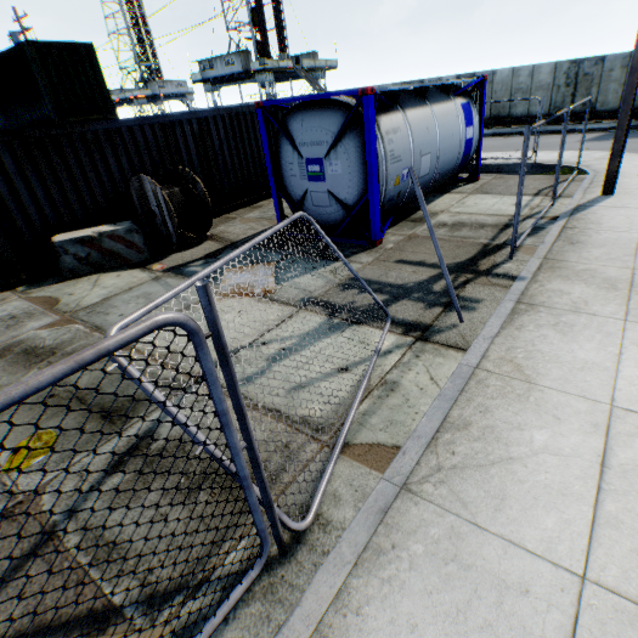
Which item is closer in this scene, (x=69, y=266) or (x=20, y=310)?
(x=20, y=310)

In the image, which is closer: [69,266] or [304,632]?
[304,632]

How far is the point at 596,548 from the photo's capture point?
103 inches

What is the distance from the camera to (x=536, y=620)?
2320mm

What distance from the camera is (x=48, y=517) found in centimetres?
352

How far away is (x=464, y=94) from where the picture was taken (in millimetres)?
11392

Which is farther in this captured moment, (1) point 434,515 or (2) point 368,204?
(2) point 368,204

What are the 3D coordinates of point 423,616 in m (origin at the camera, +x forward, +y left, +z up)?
(2.43, -0.67, -1.89)

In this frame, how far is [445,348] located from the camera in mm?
4890

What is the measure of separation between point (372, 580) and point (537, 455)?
5.91 feet

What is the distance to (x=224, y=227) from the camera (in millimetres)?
11408

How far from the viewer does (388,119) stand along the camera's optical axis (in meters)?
8.16

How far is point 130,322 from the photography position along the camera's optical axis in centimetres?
278

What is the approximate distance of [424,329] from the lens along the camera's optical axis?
5.33m

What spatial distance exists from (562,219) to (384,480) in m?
8.07

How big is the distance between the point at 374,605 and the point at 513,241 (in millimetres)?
6237

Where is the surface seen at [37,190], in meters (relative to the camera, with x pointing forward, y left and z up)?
(8.89, 6.16, 2.83)

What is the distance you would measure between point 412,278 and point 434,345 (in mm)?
2131

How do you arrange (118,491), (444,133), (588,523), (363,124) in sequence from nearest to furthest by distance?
(118,491) < (588,523) < (363,124) < (444,133)

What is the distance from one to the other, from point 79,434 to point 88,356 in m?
3.59

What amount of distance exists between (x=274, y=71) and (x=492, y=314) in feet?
151

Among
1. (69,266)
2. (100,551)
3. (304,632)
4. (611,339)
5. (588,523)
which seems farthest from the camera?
(69,266)

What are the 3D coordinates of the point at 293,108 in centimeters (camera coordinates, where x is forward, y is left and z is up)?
(847, 53, 455)
